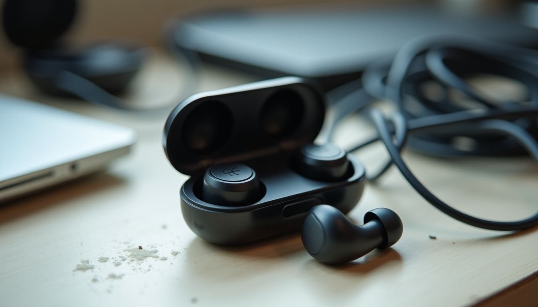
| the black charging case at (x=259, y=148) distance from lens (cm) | 27.6 |
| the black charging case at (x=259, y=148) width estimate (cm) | 6.9 |
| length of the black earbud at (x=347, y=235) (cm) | 3.0 |
